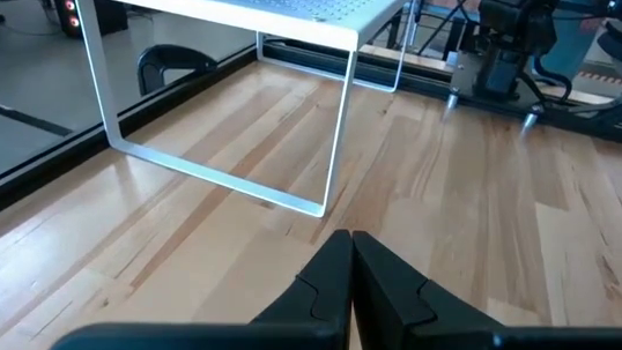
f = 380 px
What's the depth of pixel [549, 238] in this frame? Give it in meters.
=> Approximately 0.321 m.
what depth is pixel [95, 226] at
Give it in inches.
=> Depth: 11.3 in.
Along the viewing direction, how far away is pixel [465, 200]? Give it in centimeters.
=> It's about 35.5 cm away.
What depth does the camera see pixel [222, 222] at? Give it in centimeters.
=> Somewhere near 30.5 cm.
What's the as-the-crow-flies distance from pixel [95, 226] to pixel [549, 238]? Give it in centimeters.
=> approx 37.8 cm
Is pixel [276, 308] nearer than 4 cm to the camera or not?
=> no
